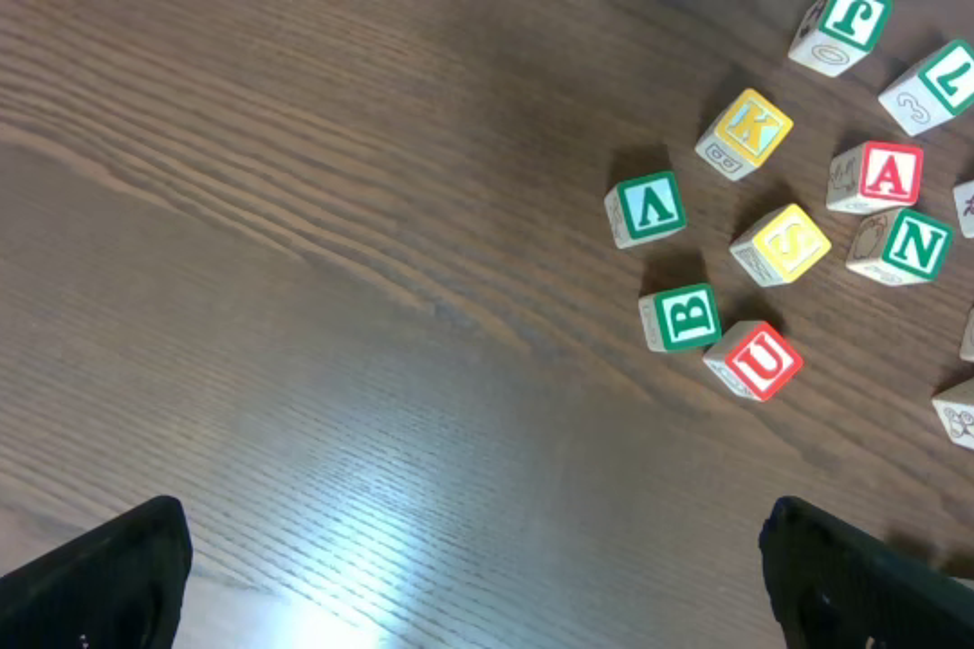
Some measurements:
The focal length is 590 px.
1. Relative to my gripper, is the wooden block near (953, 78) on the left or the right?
Right.
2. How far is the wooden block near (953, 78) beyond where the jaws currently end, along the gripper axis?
0.249 metres.
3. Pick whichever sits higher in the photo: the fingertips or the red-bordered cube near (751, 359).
The red-bordered cube near (751, 359).
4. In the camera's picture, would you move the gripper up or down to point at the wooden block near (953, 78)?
Up.
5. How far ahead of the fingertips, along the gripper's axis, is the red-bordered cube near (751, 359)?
0.187 metres.
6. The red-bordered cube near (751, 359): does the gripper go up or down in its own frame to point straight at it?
Down.
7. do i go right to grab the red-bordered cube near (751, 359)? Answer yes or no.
Yes.
